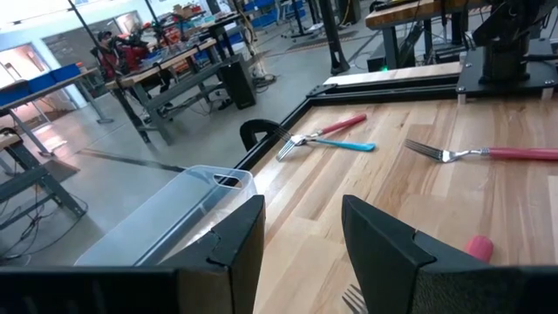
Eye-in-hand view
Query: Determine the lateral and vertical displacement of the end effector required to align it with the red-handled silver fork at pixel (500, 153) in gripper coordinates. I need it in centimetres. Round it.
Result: Move the gripper 26 centimetres right and 6 centimetres down.
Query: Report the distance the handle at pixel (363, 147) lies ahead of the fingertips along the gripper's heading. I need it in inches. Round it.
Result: 13 inches in the pointing direction.
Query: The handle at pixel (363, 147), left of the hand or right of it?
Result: Easy: right.
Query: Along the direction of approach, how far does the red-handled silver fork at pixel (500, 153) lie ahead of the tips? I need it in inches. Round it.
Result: 9 inches forward.
